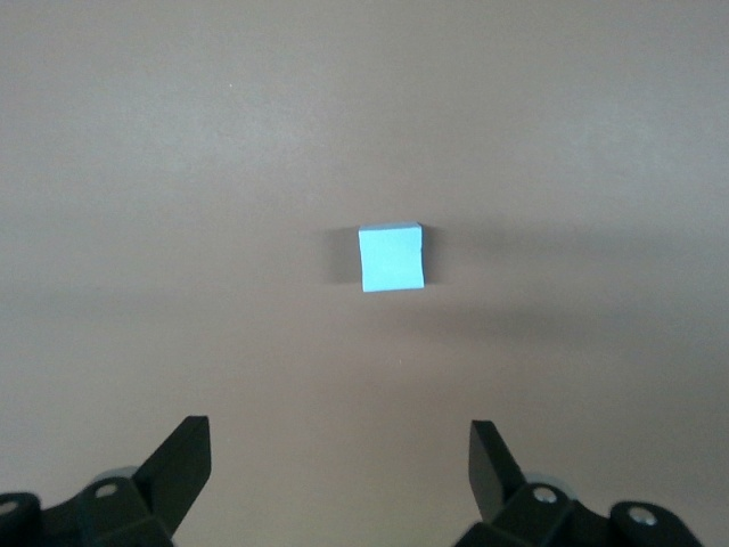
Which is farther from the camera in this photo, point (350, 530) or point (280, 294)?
point (350, 530)

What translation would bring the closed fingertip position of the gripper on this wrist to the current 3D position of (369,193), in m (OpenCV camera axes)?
(0.012, -0.153, 0.309)

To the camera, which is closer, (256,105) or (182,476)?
(182,476)

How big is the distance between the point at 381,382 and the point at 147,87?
16.07 inches

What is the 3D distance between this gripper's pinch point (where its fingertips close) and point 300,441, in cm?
40.2

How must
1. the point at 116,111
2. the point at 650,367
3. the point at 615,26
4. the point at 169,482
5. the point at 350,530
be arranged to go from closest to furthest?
1. the point at 169,482
2. the point at 615,26
3. the point at 116,111
4. the point at 650,367
5. the point at 350,530

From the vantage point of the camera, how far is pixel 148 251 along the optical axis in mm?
492

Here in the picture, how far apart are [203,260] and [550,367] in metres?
0.414

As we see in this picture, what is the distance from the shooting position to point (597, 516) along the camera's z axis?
0.106 meters

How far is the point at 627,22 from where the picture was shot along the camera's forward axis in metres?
0.432

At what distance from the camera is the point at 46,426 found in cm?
53.9

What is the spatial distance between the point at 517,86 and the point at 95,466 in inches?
26.17

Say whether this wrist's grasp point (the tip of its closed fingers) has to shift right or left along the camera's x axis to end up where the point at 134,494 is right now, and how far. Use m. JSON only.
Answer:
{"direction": "left", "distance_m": 0.045}

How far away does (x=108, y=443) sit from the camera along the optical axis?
0.542 m

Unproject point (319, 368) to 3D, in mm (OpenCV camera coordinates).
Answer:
(-57, 105, 516)

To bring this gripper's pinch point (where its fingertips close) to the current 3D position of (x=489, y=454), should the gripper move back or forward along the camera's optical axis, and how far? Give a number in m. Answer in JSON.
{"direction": "back", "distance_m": 0.038}

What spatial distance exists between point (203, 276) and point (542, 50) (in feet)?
1.409

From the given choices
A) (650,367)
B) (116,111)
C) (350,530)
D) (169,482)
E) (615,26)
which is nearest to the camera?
(169,482)

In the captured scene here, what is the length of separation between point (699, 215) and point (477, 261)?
0.790 feet

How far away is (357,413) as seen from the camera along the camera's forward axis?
1.725ft

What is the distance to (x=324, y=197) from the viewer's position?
0.475 metres

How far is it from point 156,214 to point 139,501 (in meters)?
0.439

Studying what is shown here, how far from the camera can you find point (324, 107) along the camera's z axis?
456 millimetres

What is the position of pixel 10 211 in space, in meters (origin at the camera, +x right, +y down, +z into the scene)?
(-0.396, -0.074, 0.486)

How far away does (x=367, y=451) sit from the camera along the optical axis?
21.09 inches

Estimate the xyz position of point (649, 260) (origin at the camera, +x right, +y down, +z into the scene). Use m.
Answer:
(0.309, -0.020, 0.480)

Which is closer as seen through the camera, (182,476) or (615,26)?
(182,476)
